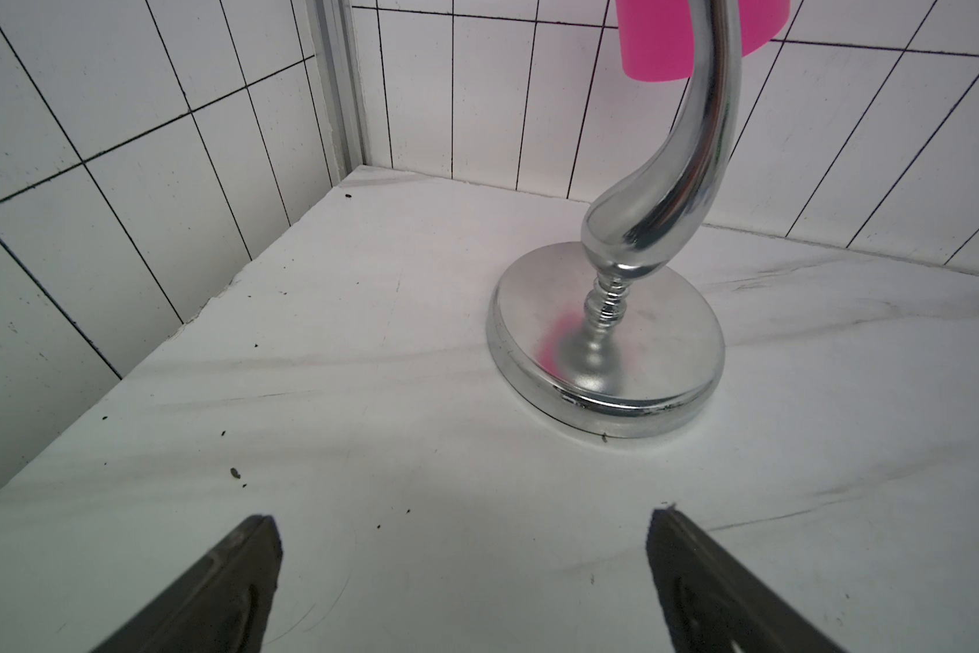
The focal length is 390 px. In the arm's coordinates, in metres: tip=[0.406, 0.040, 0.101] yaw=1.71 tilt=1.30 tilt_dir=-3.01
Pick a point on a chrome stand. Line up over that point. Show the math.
Chrome stand: pixel (612, 361)
Where the gripper would land: (442, 616)
Error right in the image: about 0.095 m
Error up in the image: about 0.106 m
Image right, in the arm's axes = (cos(yaw), sin(yaw)) = (cos(1.71), sin(1.71)) = (-0.139, 0.990)
Image up, in the arm's axes = (-sin(yaw), cos(yaw)) = (-0.990, -0.139)
Move = error right * image right + error up * image up = 0.095 * (-0.139, 0.990) + 0.106 * (-0.990, -0.139) = (-0.118, 0.079) m
Goal = tip + move = (0.406, 0.040) + (-0.118, 0.079) = (0.288, 0.119) m
Distance to move = sqrt((-0.118)^2 + 0.079^2) = 0.142 m
Lined up before the move (within 0.02 m)? 0.142 >= 0.02, so no
